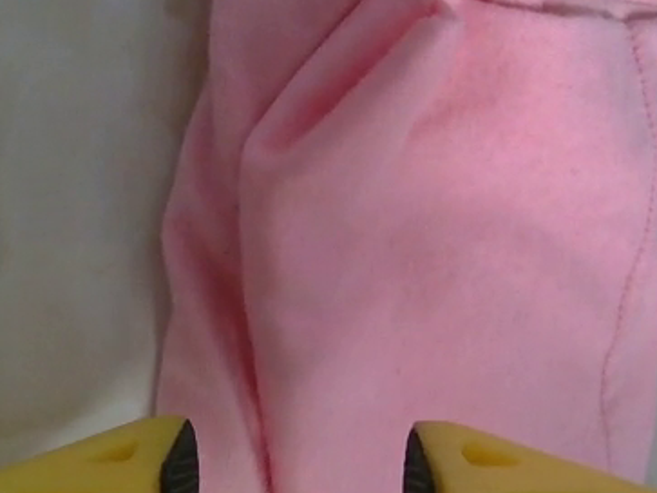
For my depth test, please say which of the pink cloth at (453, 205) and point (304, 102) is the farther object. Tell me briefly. My answer is the pink cloth at (453, 205).
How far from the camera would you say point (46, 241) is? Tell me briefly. 95 millimetres, roughly.
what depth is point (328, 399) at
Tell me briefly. Its depth is about 109 millimetres.
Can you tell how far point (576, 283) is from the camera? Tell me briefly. The camera is 142 millimetres from point (576, 283).
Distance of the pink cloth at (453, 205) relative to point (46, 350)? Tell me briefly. Estimated: 65 millimetres.
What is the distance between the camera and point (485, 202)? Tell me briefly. The camera is 121 millimetres from point (485, 202).
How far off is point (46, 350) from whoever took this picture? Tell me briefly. 97 millimetres, roughly.
